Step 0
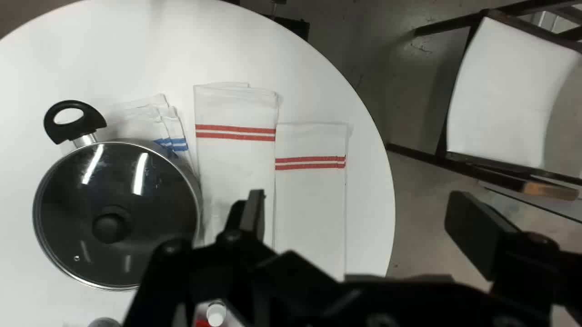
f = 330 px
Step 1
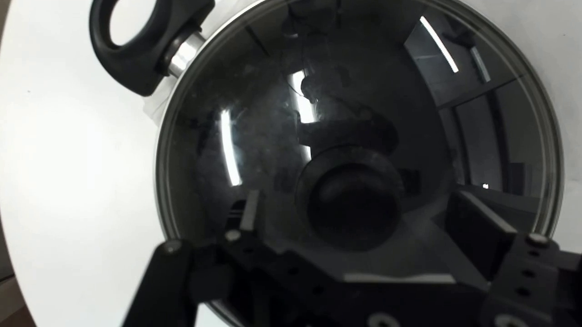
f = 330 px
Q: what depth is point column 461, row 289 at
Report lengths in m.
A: Approximately 0.095 meters.
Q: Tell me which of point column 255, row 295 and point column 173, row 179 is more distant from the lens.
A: point column 173, row 179
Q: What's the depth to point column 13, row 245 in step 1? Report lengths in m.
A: 0.363 meters from the camera.
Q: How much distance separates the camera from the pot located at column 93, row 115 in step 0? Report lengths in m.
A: 0.495 meters.
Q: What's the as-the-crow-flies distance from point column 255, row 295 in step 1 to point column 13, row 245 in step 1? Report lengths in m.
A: 0.395 meters or so.
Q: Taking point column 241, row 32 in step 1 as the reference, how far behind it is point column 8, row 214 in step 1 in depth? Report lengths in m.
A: 0.146 meters more distance.
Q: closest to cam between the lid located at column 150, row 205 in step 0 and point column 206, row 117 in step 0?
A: The lid located at column 150, row 205 in step 0, it seems.
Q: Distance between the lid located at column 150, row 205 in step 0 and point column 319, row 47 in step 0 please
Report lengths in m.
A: They're about 1.155 meters apart.
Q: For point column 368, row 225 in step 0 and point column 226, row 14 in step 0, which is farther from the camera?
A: Looks like point column 368, row 225 in step 0.
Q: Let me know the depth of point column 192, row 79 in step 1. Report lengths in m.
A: The camera is 0.212 meters from point column 192, row 79 in step 1.
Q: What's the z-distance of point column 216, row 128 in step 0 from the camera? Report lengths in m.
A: Roughly 0.621 meters from the viewpoint.
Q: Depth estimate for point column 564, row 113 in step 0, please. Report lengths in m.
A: I'd say 1.707 meters.
